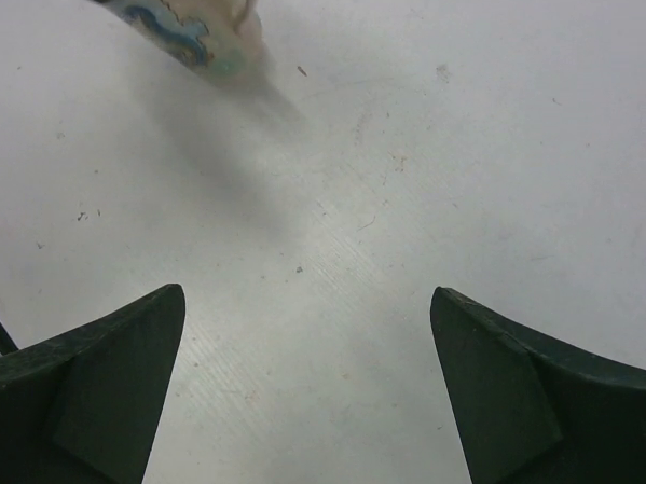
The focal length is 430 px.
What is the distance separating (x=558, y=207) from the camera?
359 millimetres

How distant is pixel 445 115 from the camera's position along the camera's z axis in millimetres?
378

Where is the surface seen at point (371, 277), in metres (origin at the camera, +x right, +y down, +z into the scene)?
(0.040, 0.029, 0.351)

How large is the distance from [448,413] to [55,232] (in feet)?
1.19

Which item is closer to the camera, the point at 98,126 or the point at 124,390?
the point at 124,390

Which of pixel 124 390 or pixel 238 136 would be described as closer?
pixel 124 390

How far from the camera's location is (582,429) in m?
0.07

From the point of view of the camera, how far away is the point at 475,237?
0.36 metres

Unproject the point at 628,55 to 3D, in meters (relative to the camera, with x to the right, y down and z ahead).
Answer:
(0.276, -0.169, 0.384)

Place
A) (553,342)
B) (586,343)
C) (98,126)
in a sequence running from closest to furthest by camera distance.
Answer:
1. (553,342)
2. (586,343)
3. (98,126)

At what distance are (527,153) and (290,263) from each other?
22.6 cm

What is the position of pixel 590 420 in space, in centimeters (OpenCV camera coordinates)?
(4.1, 2.8, 6.6)

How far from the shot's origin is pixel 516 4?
0.40m

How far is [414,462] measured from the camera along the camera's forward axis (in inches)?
12.70

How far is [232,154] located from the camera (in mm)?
376

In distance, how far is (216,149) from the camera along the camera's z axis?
0.38m

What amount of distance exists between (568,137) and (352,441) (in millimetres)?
315

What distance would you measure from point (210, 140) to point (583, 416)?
36.2 cm

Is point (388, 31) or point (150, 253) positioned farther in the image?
point (388, 31)

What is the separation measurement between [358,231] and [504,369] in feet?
0.88

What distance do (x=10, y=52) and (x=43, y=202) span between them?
161mm

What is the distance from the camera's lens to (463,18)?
1.300 ft

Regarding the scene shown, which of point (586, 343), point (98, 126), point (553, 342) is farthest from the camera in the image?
point (98, 126)
